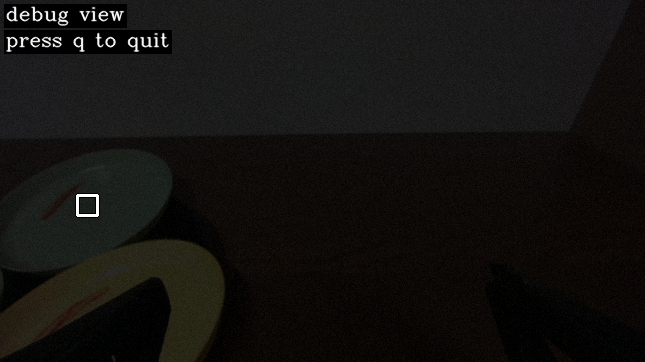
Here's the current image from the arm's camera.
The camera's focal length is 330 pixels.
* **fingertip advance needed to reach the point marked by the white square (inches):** 10.7
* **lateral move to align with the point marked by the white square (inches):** left by 11.2
